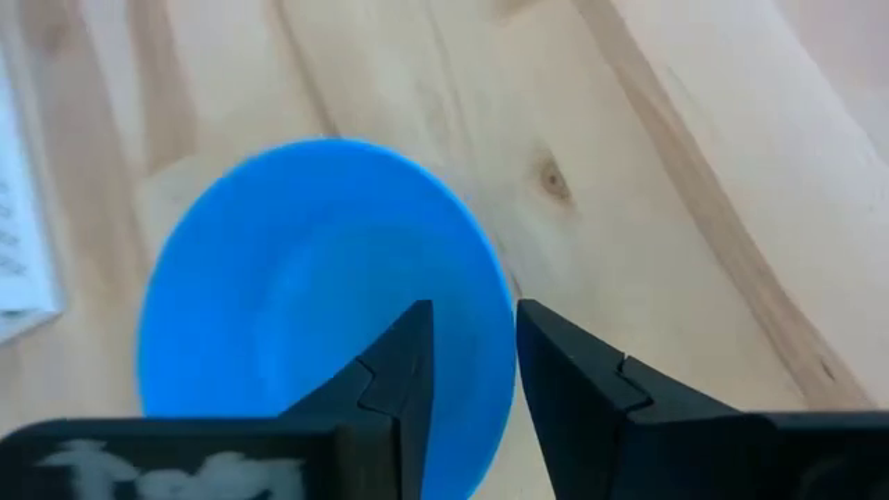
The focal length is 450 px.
To point right at the blue bowl at pixel [328, 235], I need to shift 0.05 meters left and 0.00 meters up.
Depth-wise, along the approach, the blue bowl at pixel [328, 235] lies in front of the fingers by 0.06 meters.
